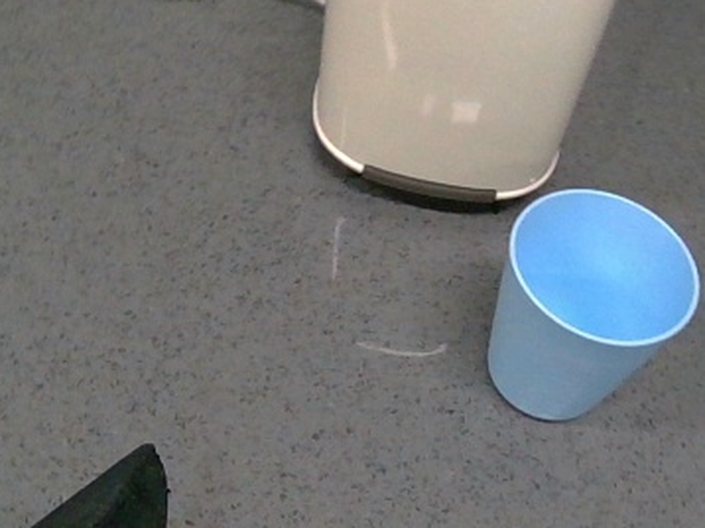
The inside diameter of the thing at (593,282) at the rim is 7.5 cm.
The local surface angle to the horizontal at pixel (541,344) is 81 deg.
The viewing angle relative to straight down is 41 deg.
